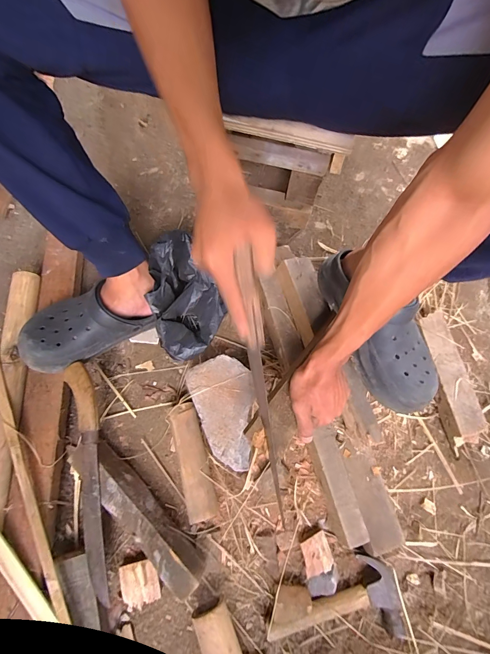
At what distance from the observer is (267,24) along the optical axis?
316 mm

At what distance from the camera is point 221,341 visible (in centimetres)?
65.1

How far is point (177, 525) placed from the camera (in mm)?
535

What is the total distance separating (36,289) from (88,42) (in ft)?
1.37

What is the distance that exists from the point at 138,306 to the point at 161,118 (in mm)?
559

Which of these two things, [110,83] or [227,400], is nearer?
[110,83]

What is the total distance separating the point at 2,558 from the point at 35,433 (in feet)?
0.56

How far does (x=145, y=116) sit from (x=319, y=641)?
1.15 m

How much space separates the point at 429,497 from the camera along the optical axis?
0.56 meters

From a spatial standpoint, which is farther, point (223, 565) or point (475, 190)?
point (223, 565)

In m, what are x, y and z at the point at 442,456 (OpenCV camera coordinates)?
(0.361, 0.237, 0.586)

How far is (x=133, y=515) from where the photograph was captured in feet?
1.60

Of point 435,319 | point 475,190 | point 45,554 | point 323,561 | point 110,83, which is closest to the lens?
point 475,190

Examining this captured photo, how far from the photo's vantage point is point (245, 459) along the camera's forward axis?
20.94 inches

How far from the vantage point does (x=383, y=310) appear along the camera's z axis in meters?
0.35

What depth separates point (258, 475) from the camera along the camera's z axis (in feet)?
1.83

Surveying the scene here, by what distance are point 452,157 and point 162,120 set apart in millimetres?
787

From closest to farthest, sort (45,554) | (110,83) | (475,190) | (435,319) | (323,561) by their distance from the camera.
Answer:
(475,190) → (110,83) → (45,554) → (323,561) → (435,319)

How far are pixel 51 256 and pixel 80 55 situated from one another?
1.288 feet

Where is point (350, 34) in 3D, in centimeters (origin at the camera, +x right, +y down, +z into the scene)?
(9.8, -27.2, 29.8)

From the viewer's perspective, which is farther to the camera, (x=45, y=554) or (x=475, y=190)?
(x=45, y=554)

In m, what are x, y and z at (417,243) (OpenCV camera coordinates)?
(0.159, -0.077, 0.295)

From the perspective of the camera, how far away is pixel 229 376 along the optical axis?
55.4cm
